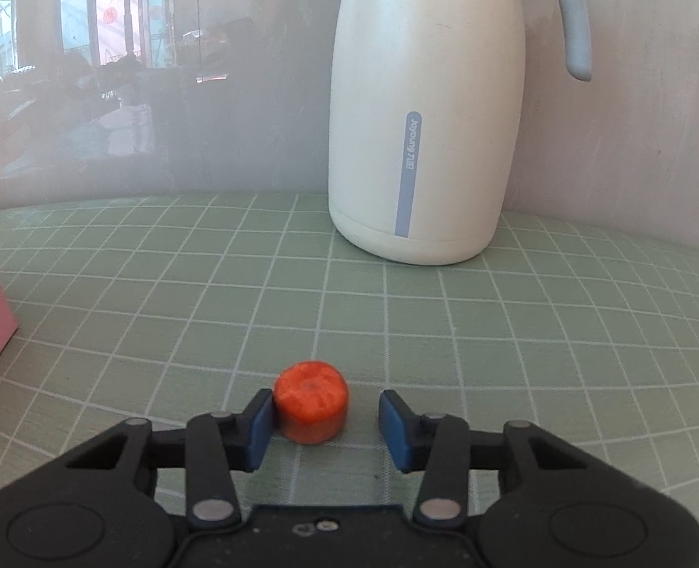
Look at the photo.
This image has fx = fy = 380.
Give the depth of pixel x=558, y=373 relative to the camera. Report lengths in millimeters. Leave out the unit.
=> 185
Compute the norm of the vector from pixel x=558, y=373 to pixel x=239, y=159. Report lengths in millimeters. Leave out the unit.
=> 328
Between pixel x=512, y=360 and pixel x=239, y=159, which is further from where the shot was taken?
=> pixel x=239, y=159
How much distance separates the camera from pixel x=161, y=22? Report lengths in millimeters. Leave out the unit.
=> 273
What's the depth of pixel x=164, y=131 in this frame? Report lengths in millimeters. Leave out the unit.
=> 340
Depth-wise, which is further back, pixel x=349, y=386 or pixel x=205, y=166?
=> pixel x=205, y=166
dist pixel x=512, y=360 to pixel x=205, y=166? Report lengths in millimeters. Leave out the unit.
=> 331
